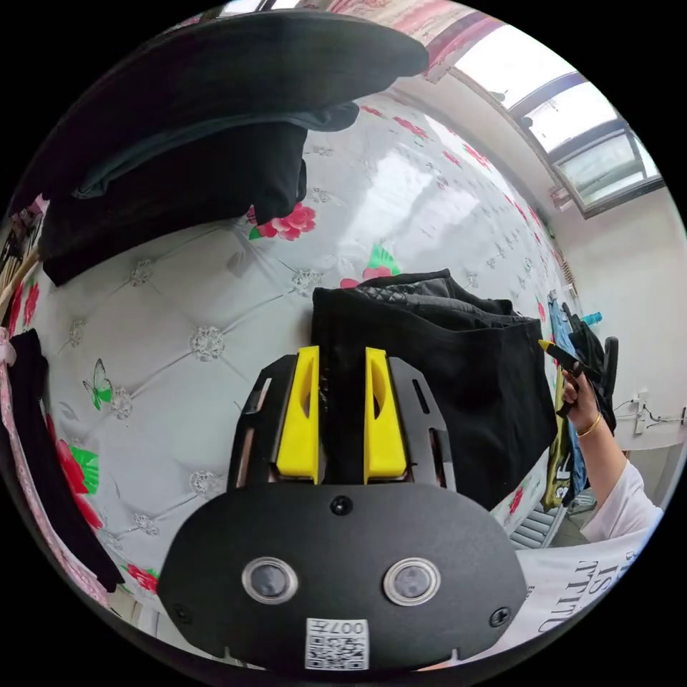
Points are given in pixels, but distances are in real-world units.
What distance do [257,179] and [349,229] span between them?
0.452 ft

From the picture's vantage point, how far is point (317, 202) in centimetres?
22.8

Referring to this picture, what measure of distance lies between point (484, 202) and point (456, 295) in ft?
1.67

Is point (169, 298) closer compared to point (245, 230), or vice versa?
point (169, 298)

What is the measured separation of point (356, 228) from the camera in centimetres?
24.1

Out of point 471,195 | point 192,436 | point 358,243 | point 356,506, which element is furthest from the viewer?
point 471,195

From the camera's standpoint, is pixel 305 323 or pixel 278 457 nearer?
pixel 278 457

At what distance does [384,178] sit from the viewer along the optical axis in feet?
0.94

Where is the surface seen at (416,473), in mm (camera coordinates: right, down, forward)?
(24, 42, 59)

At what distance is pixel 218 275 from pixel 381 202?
263mm

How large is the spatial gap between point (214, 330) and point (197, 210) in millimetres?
136

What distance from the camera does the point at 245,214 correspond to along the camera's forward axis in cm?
18.8

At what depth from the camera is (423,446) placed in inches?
2.65

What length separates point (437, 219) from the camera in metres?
0.32

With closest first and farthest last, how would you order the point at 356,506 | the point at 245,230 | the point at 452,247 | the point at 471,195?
the point at 356,506 < the point at 245,230 < the point at 452,247 < the point at 471,195

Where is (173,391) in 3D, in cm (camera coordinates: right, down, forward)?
(-16.1, 3.9, 14.2)

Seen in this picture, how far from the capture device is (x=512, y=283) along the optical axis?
1.295 ft

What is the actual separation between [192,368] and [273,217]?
0.17 metres

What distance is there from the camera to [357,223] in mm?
244

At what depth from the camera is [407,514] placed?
1.70 inches

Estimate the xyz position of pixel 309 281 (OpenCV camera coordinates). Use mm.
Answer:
(-41, -73, 207)

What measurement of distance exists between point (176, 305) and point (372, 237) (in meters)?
0.25

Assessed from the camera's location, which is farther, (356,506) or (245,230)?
(245,230)
